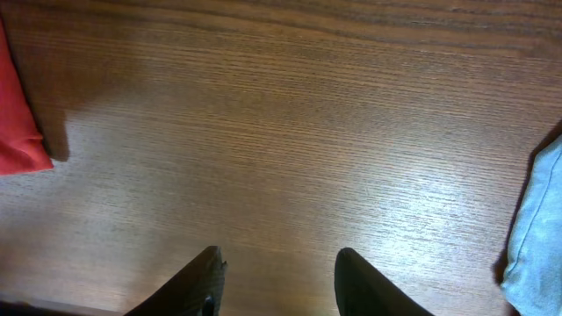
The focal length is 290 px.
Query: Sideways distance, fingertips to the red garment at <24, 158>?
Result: 210 mm to the left
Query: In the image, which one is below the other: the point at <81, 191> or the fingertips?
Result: the fingertips
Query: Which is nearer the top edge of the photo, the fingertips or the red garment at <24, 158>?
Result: the red garment at <24, 158>
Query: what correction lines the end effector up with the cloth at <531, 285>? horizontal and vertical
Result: 197 mm to the right, then 112 mm down
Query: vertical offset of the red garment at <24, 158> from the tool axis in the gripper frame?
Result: 26 mm down
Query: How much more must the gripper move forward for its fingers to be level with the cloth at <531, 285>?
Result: approx. 89 mm
